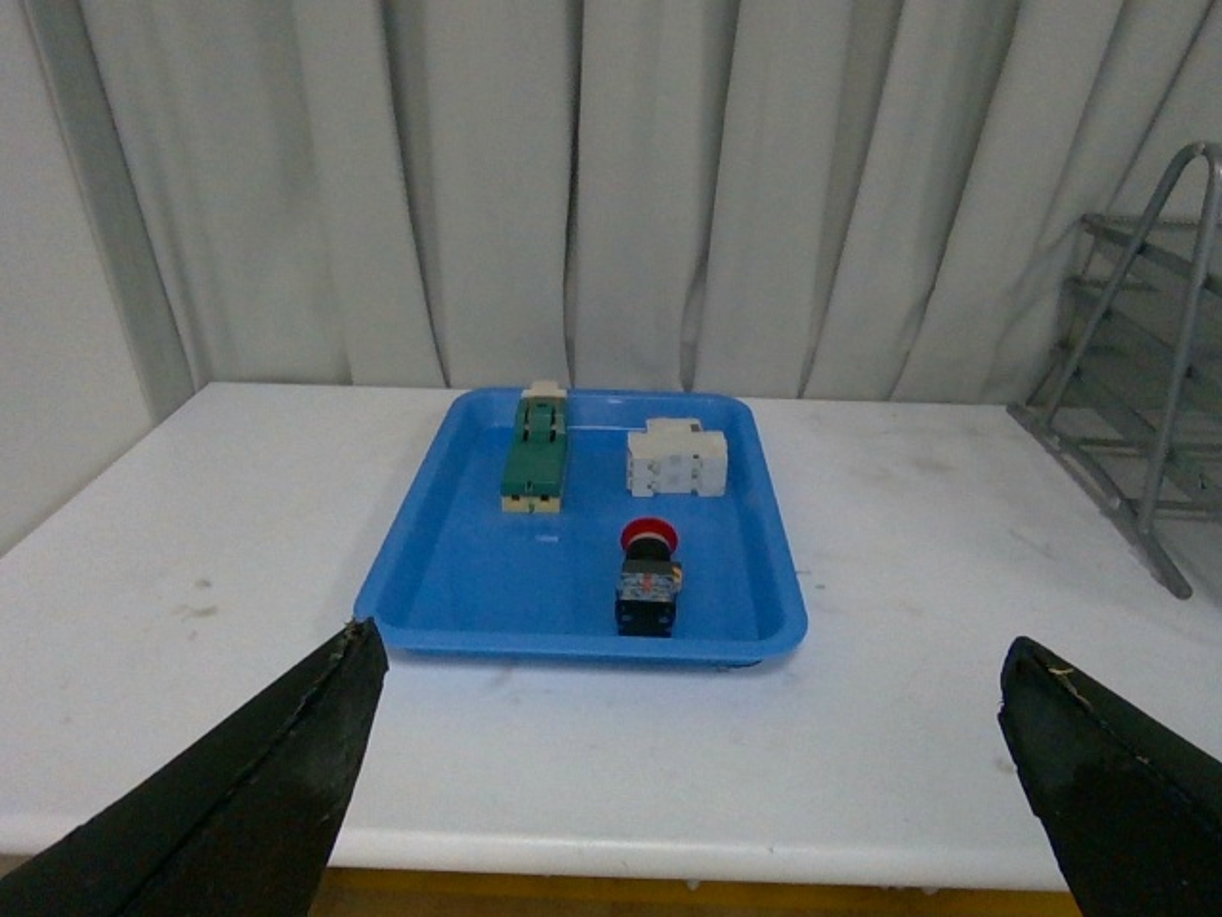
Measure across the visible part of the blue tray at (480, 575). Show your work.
Physical size ≈ 26.2 cm
Edges: (398, 515), (785, 533)
Size in the image = √((785 − 398)² + (533 − 515)²) = 387 px
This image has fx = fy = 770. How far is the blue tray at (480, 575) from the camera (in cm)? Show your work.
Distance from the camera = focal length × physical size ÷ size in the image = 770 × 26.2 ÷ 387 = 52.1 cm
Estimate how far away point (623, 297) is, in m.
0.689
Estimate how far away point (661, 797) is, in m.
0.376
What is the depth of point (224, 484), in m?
0.613
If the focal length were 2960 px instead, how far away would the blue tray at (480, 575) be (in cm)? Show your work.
Distance from the camera = focal length × physical size ÷ size in the image = 2960 × 26.2 ÷ 387 = 200.4 cm
